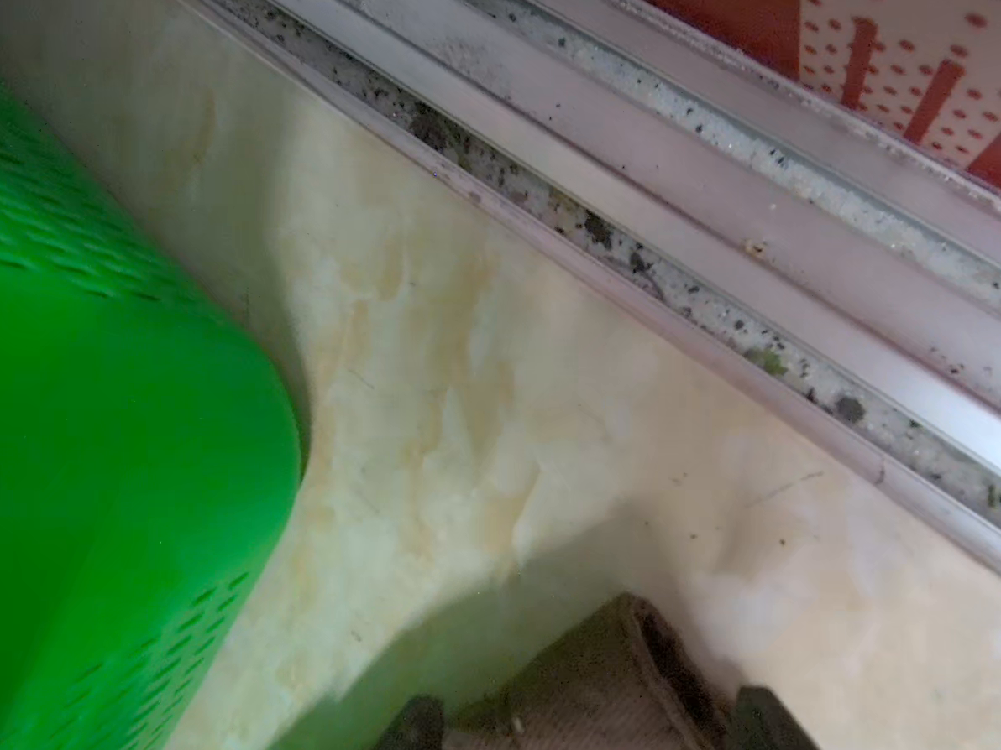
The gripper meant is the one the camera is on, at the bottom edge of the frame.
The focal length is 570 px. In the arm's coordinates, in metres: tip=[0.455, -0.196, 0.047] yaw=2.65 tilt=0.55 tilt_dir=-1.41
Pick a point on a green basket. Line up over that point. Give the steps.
Green basket: pixel (37, 448)
Spot straight below the gripper: (635, 661)
Offset right in the image ~ -0.074 m
Offset up in the image ~ 0.047 m
Image right, in the arm's axes = (cos(yaw), sin(yaw)) = (cos(2.65), sin(2.65)) = (-0.882, 0.472)
Image up, in the arm's axes = (-sin(yaw), cos(yaw)) = (-0.472, -0.882)
Move = offset right * image right + offset up * image up = -0.074 * (-0.882, 0.472) + 0.047 * (-0.472, -0.882) = (0.043, -0.076) m
New position = tip + move = (0.455, -0.196) + (0.043, -0.076) = (0.498, -0.272) m
Length of the move = sqrt(0.043**2 + (-0.076)**2) = 0.087 m
Lined up before the move (within 0.02 m)? 0.087 >= 0.02, so no
